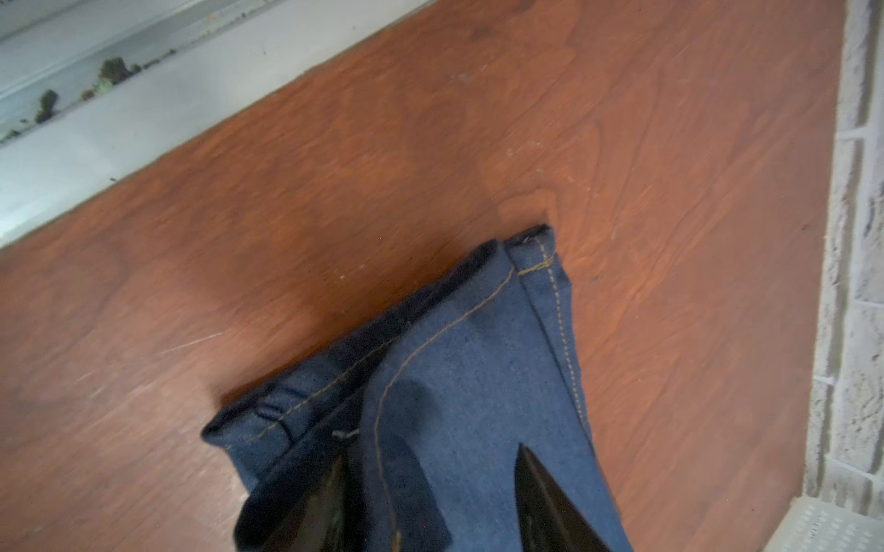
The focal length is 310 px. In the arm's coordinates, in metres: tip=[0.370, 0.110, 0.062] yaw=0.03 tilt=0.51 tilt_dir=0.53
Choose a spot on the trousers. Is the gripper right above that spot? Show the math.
Trousers: at (452, 380)
Where the gripper would land: (403, 417)
Gap right in the picture ~ 0.022 m
Gap up in the picture ~ 0.008 m
Picture right, in the arm's axes = (cos(yaw), sin(yaw)) = (cos(0.03), sin(0.03)) = (1.000, 0.030)
Picture up, in the arm's axes = (-sin(yaw), cos(yaw)) = (-0.030, 1.000)
Move = gap right * picture right + gap up * picture up = 0.022 * (1.000, 0.030) + 0.008 * (-0.030, 1.000) = (0.022, 0.009) m
Target = tip + move = (0.370, 0.110) + (0.022, 0.009) = (0.392, 0.119) m
Distance to move = sqrt(0.022**2 + 0.009**2) = 0.024 m
Lined up (within 0.02 m)? 0.024 >= 0.02, so no
